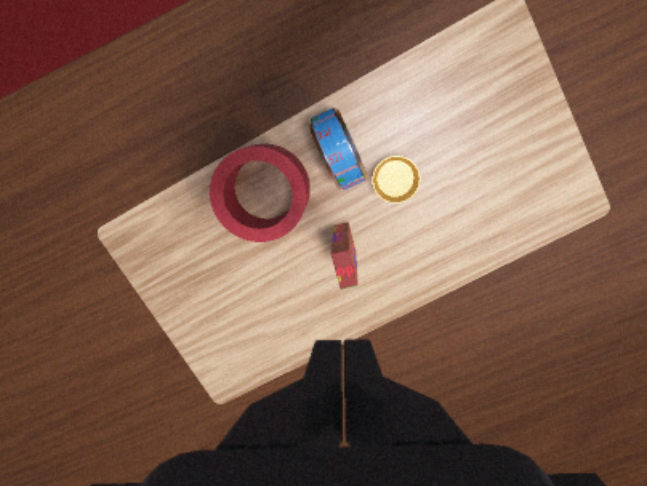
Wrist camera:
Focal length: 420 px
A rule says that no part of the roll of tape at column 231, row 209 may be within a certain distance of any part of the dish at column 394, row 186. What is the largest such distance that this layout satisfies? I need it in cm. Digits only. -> 7.5
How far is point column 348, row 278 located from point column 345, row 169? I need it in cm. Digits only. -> 10.8
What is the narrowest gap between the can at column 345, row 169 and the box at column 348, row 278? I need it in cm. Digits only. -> 4.7
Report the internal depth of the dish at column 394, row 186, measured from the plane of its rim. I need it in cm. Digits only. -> 0.9
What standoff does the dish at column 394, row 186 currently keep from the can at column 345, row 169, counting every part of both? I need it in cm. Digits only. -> 1.5
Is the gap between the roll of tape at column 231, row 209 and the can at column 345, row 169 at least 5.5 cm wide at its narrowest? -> No
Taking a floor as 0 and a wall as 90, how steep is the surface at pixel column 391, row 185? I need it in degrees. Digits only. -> 1
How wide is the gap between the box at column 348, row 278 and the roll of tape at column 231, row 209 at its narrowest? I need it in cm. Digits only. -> 4.1
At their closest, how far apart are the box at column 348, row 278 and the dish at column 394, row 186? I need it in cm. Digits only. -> 4.9
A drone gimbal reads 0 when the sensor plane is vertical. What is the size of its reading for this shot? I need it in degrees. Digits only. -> 73
